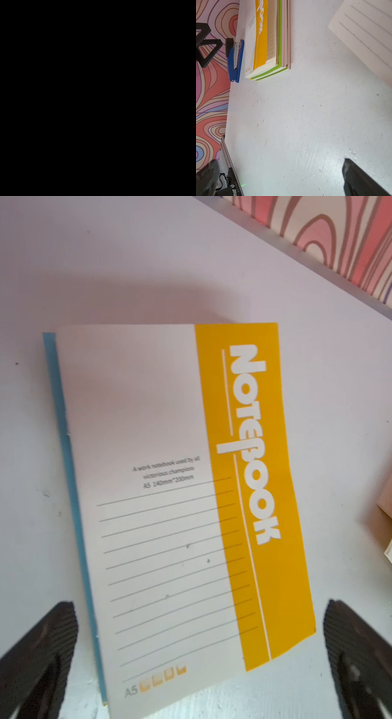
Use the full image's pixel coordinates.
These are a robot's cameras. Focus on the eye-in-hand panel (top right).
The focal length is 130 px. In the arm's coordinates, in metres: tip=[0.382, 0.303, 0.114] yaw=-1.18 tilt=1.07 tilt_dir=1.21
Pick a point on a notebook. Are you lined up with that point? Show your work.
Notebook: pixel (261, 29)
Where the gripper would land if it went straight down: (349, 148)
Offset right in the picture ≈ -0.148 m
Offset up in the picture ≈ 0.211 m
Picture right, in the arm's axes = (cos(yaw), sin(yaw)) = (cos(-1.18), sin(-1.18)) = (0.381, -0.925)
Picture up, in the arm's axes = (-sin(yaw), cos(yaw)) = (0.925, 0.381)
Move = offset right · picture right + offset up · picture up = -0.148 · (0.381, -0.925) + 0.211 · (0.925, 0.381) = (0.139, 0.217) m
Goal = tip + move = (0.382, 0.303) + (0.139, 0.217) = (0.521, 0.520) m
Length of the move = √(0.139² + 0.217²) = 0.258 m
Lined up (within 0.02 m)? 0.258 ≥ 0.02, so no
